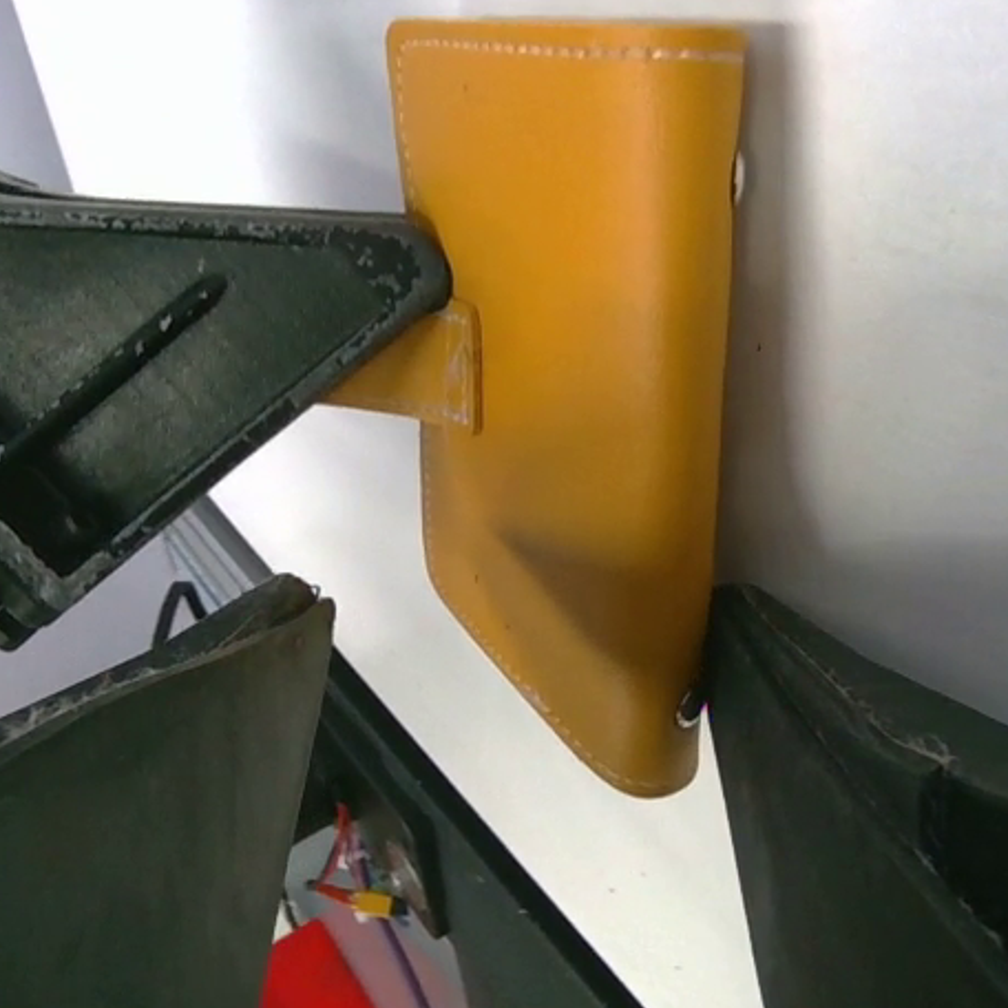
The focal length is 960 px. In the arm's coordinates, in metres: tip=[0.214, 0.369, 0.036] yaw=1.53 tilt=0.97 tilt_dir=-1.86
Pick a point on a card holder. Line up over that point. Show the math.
Card holder: pixel (573, 337)
Where the gripper would land: (551, 587)
Error right in the image ≈ -0.004 m
Error up in the image ≈ 0.042 m
Image right, in the arm's axes = (cos(yaw), sin(yaw)) = (cos(1.53), sin(1.53)) = (0.041, 0.999)
Image up, in the arm's axes = (-sin(yaw), cos(yaw)) = (-0.999, 0.041)
Move = error right × image right + error up × image up = -0.004 × (0.041, 0.999) + 0.042 × (-0.999, 0.041) = (-0.042, -0.002) m
Target = tip + move = (0.214, 0.369) + (-0.042, -0.002) = (0.172, 0.367) m
Length of the move = √((-0.042)² + (-0.002)²) = 0.042 m
Lined up already (within 0.02 m)? 0.042 ≥ 0.02, so no
